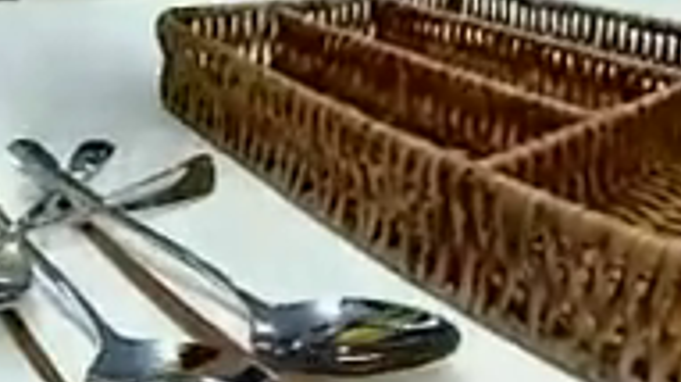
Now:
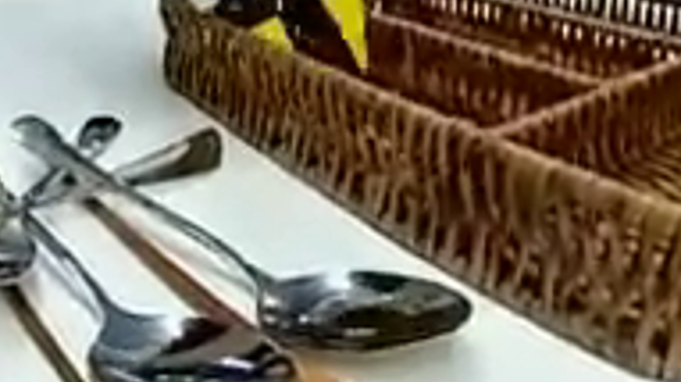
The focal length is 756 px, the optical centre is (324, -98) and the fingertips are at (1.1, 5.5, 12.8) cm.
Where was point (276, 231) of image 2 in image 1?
[269, 257]
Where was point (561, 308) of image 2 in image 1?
[546, 334]
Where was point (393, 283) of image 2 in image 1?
[383, 310]
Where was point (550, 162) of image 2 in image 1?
[538, 193]
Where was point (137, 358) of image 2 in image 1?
out of view
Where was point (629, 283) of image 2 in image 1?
[612, 310]
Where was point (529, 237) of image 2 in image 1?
[516, 265]
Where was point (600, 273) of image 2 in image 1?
[585, 300]
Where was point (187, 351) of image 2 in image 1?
[181, 375]
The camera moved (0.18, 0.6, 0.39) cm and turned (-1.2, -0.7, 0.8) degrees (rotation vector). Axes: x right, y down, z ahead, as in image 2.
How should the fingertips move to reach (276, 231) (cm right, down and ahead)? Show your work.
In image 1: (269, 257)
Lens distortion: too large to triangulate
Estimated depth ~ 25.4 cm
Right of the camera ~ -1.7 cm
Down from the camera ~ 11.9 cm
From the fingertips = (right, down, depth) - fingertips = (-1.7, 11.9, 25.4) - (1.1, 5.5, 12.8) = (-2.8, 6.4, 12.6) cm
Would closing now pinch that exact spot? no
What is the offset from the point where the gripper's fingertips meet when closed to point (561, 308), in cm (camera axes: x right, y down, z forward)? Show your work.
In image 1: (546, 334)
Lens distortion: too large to triangulate
Estimated depth ~ 18.7 cm
Right of the camera ~ 6.8 cm
Down from the camera ~ 11.7 cm
From the fingertips = (right, down, depth) - fingertips = (6.8, 11.7, 18.7) - (1.1, 5.5, 12.8) = (5.7, 6.2, 5.9) cm
Would closing now pinch that exact spot? no
